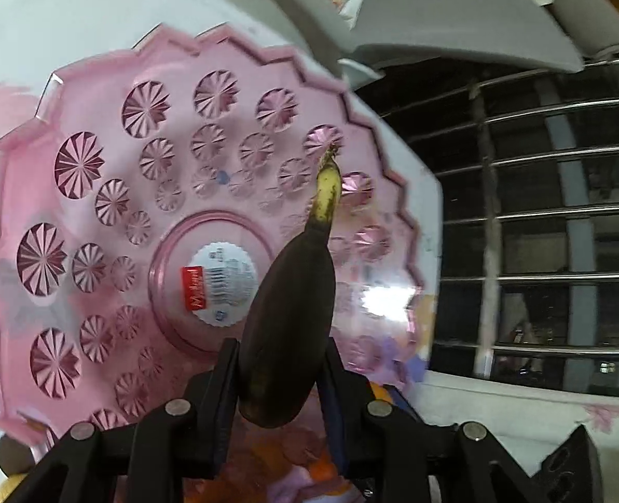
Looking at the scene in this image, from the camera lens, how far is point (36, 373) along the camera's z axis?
3.08 inches

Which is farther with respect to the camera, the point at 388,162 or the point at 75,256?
the point at 388,162

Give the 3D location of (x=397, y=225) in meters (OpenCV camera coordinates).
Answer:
(0.069, -0.021, 0.242)

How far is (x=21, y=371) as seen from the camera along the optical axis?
71 mm

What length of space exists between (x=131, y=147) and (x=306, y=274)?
0.111 meters

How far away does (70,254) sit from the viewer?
10.9 centimetres

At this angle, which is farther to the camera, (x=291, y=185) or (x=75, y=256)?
(x=291, y=185)

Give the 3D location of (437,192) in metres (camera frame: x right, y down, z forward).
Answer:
(0.199, -0.091, 0.462)

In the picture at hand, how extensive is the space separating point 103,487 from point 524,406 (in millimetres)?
400

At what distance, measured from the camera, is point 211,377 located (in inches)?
3.58

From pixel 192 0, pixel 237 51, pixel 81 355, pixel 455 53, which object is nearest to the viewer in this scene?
pixel 81 355

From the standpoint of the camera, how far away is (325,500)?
0.256 metres

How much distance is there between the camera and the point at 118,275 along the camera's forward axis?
146 millimetres

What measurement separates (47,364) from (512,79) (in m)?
0.864

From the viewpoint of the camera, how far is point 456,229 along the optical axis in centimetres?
58.1

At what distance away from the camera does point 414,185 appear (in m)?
0.406

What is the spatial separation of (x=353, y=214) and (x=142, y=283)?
156 millimetres
